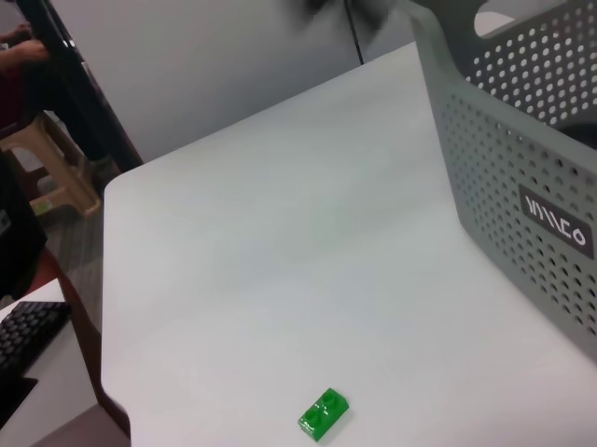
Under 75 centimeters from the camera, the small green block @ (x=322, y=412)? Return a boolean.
True
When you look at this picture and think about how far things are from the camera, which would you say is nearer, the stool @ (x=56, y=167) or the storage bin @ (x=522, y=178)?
Pretty sure it's the storage bin.
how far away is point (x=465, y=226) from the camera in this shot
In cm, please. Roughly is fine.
I'd say 45 centimeters.
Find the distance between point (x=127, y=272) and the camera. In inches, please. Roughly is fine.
The depth is 23 inches.
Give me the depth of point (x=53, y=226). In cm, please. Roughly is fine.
Its depth is about 238 centimeters.
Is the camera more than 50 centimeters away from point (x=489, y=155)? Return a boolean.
False
